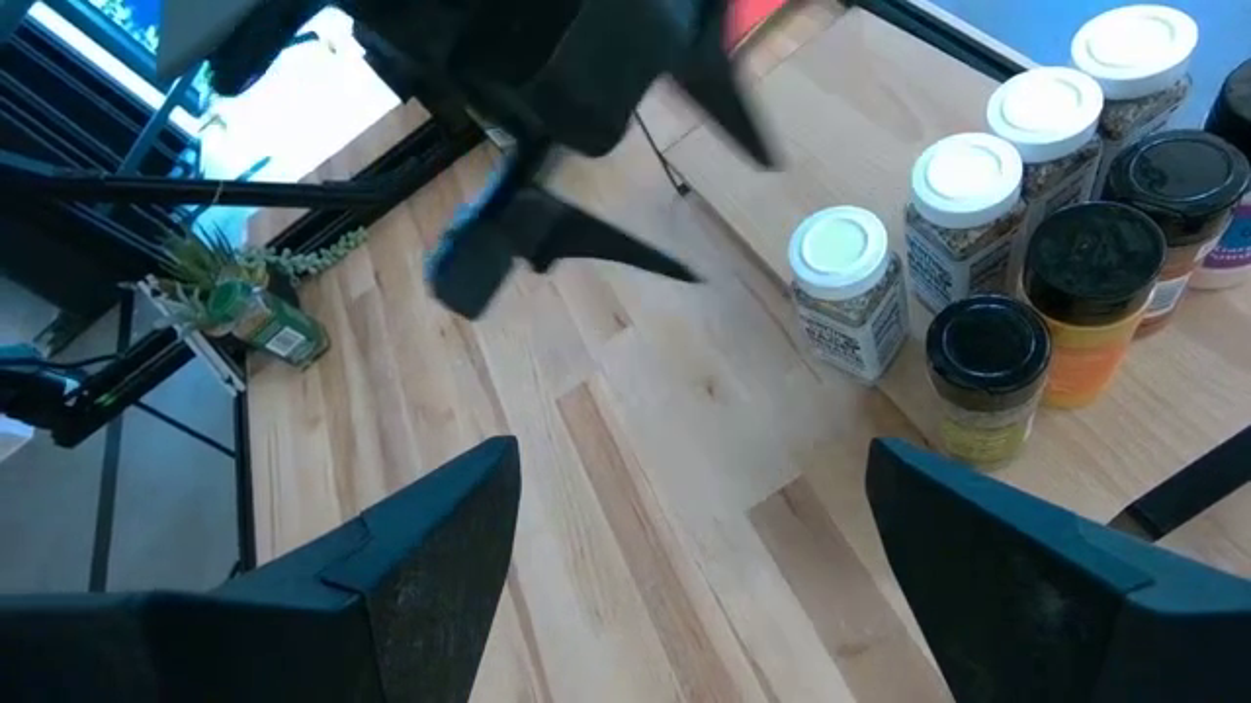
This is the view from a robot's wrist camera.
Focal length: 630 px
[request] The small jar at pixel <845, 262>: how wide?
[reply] Best guess: 5.1 cm.
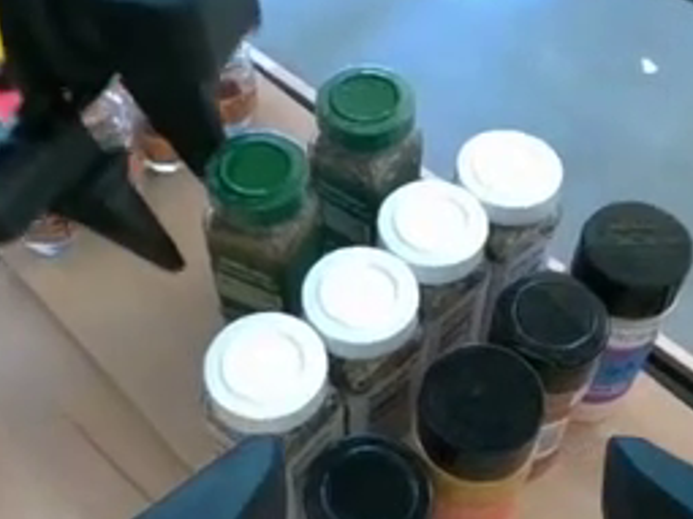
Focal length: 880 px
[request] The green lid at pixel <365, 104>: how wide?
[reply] Best guess: 4.3 cm.
